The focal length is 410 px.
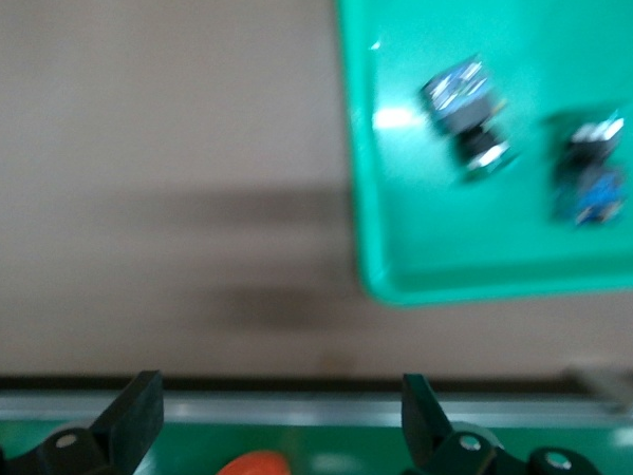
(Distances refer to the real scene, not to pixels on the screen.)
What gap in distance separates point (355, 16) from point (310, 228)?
0.152 m

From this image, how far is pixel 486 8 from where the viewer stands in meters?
0.283

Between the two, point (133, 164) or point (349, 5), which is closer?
point (349, 5)

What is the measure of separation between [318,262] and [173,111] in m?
0.158

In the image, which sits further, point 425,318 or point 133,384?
point 425,318

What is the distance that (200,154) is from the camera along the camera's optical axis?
310 mm

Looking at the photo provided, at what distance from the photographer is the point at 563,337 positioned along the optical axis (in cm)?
32.4

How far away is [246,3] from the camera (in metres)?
0.288

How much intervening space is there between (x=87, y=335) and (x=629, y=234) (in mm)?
439

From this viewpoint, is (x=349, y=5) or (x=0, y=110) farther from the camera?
(x=0, y=110)

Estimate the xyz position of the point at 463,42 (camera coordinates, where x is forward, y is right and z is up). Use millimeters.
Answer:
(288, 104, 138)

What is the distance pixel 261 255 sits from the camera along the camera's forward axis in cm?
32.2

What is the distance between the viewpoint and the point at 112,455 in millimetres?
113

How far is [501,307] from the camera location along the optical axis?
1.056 feet

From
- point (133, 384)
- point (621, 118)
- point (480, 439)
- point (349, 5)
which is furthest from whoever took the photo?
point (621, 118)

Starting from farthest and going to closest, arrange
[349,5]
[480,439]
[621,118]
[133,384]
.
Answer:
[621,118] > [349,5] > [133,384] > [480,439]

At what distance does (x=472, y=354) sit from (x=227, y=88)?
28.2 centimetres

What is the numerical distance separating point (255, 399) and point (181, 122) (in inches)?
8.35

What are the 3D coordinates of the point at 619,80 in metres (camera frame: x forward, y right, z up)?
(0.288, 0.214, 0.111)

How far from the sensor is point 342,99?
297mm

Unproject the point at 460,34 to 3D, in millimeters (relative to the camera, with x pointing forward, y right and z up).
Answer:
(287, 101, 144)

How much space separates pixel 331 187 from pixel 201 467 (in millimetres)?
218

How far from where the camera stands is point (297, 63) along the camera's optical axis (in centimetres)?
29.4
